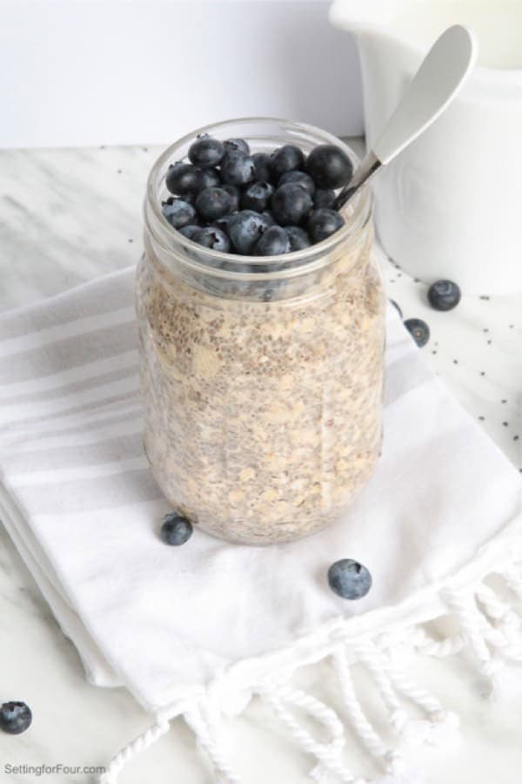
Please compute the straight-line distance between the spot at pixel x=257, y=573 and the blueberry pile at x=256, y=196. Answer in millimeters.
146 mm.
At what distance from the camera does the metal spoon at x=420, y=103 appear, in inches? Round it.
23 in.
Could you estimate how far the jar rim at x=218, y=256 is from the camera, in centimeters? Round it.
57 cm.
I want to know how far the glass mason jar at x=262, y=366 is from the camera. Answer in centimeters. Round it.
59 cm.
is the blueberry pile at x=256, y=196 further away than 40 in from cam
No.
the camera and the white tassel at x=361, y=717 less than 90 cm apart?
Yes.
